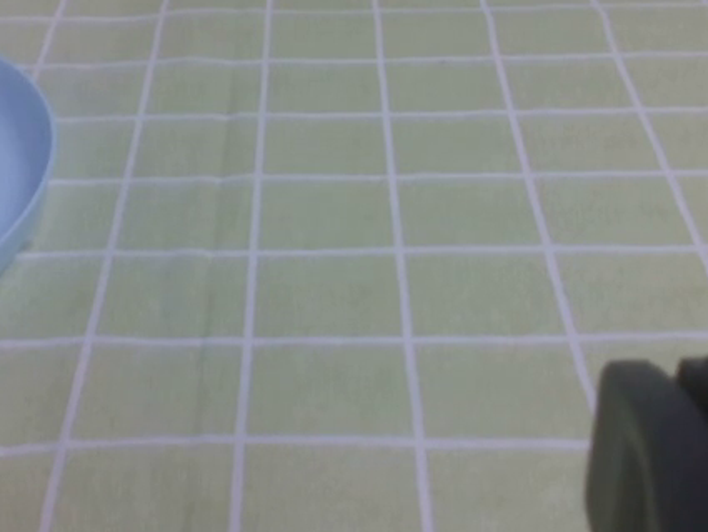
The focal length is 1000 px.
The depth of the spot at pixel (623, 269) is 31.9 centimetres.
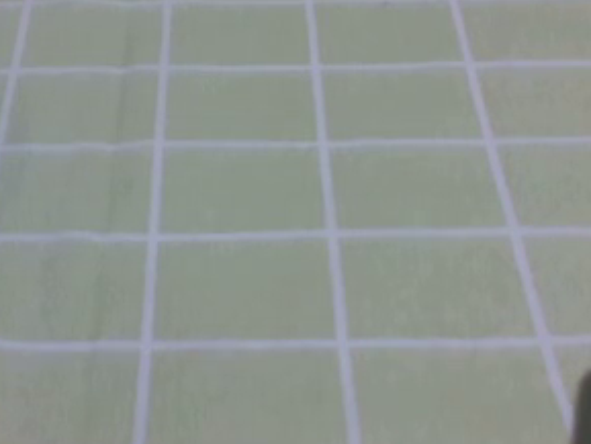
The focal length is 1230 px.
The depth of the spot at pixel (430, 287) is 30.9 centimetres.
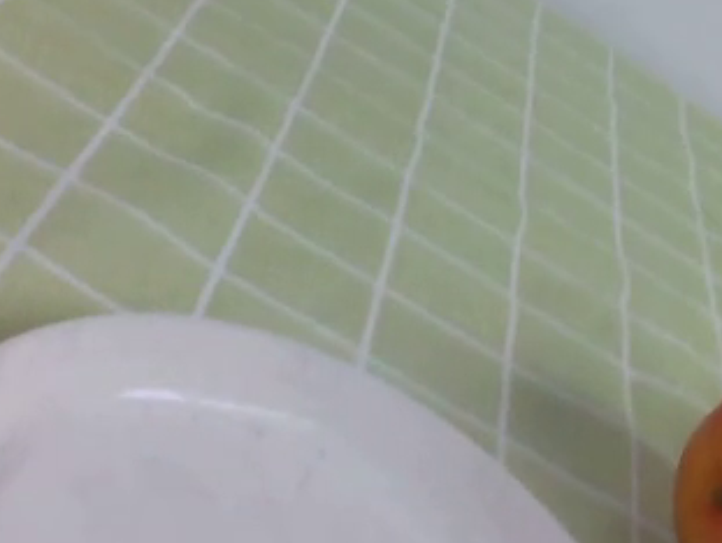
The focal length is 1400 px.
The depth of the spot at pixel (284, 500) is 33.6 centimetres.
